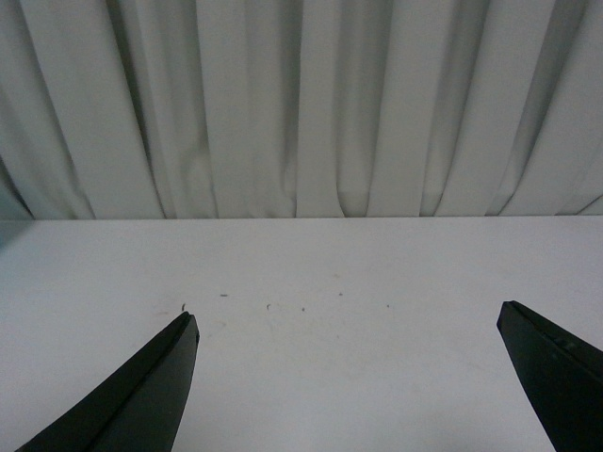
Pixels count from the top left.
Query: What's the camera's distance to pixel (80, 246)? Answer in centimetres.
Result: It's about 63.1 centimetres away.
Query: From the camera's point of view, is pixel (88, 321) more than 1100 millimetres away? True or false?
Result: False.
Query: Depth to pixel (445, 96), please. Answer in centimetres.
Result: It's roughly 57.4 centimetres from the lens.
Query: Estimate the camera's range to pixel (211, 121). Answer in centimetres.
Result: Depth: 56.7 centimetres.
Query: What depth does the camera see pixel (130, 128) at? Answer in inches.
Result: Approximately 22.6 inches.
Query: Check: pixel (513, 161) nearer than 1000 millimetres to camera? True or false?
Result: True.
